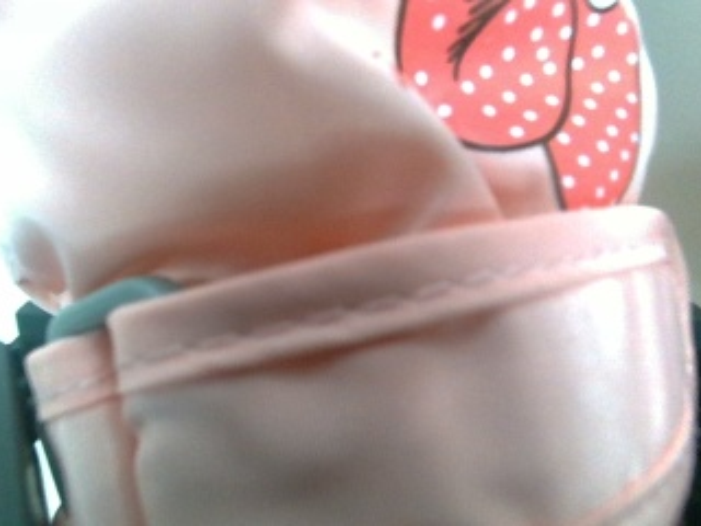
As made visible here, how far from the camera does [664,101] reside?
144 mm

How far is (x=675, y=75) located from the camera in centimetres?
14.5

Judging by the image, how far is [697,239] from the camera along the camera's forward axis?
5.68 inches

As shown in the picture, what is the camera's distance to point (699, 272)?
0.472 feet

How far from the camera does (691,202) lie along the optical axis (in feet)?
0.473

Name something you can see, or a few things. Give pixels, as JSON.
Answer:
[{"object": "cloth", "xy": [369, 362]}]

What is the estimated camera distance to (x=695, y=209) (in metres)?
0.144

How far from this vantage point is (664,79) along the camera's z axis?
0.474 ft

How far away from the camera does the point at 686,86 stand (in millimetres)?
145
